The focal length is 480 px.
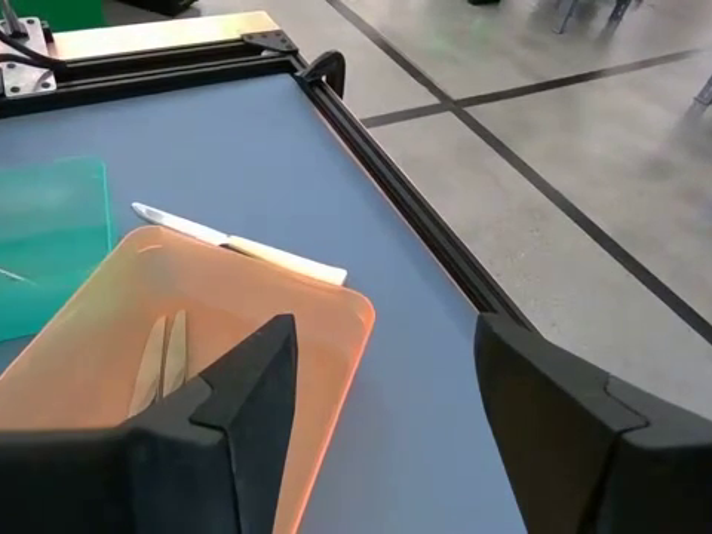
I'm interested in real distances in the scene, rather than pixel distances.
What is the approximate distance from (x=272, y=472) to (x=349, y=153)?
484 millimetres

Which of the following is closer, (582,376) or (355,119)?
(582,376)

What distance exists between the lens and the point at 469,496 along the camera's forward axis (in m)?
0.313

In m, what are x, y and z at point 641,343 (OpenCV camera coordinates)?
(0.879, 0.235, 1.509)

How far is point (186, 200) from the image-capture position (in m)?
0.460

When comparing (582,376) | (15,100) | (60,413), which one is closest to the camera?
(582,376)

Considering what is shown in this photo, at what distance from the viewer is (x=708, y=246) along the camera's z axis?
184.5cm

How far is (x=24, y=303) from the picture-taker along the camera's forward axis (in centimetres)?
32.1

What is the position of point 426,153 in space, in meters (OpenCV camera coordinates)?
(0.294, -0.477, 2.029)

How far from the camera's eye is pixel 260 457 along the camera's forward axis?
0.237 ft

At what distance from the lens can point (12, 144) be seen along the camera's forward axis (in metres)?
0.481

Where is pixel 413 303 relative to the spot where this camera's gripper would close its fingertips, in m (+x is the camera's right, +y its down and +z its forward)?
(0.042, 0.013, 0.301)

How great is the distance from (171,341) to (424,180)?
1663 mm

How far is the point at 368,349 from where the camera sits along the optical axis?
37.7cm

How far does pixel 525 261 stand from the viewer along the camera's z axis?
5.509ft

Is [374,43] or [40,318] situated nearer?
[40,318]

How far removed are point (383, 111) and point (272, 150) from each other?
1.795m

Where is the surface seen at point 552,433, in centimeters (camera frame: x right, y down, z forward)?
(3.1, 2.6, 7.6)

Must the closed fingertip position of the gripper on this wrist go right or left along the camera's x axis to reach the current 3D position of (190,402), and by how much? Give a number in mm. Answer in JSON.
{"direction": "left", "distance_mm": 28}

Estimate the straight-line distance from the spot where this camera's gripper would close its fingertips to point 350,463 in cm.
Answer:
23.6

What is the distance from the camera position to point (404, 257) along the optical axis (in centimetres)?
44.5

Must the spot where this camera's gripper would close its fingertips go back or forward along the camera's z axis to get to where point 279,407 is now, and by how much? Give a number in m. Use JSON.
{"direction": "back", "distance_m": 0.025}

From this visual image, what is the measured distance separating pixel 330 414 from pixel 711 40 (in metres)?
3.985

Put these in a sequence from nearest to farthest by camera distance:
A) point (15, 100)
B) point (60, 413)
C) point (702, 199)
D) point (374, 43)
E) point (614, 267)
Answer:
point (60, 413) → point (15, 100) → point (614, 267) → point (702, 199) → point (374, 43)

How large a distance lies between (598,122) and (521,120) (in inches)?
15.69

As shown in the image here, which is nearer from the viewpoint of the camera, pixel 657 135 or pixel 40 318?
pixel 40 318

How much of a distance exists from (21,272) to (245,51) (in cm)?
41.8
